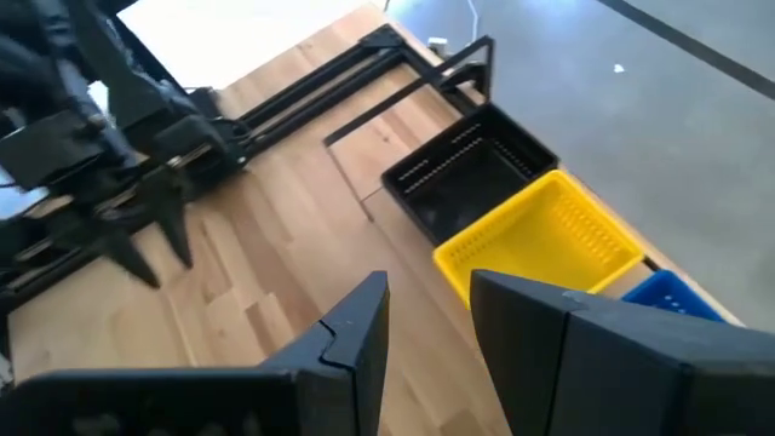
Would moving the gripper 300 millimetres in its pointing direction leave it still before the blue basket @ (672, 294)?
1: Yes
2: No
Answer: 2
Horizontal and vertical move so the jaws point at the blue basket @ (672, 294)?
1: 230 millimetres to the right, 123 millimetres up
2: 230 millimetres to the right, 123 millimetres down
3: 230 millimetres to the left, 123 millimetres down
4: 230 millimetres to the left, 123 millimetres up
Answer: 2
